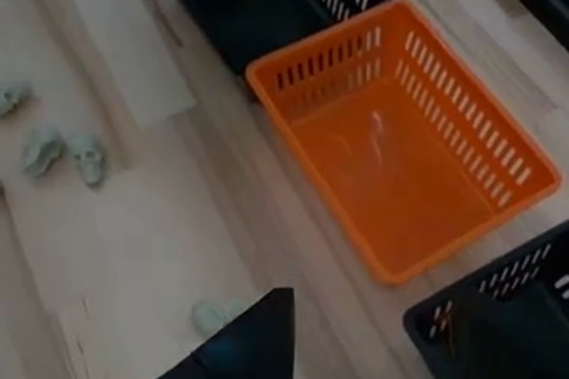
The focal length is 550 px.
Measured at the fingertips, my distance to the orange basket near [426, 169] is 10.0 inches.
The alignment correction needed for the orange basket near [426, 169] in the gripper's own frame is 2.3 inches right and 1.5 inches down.
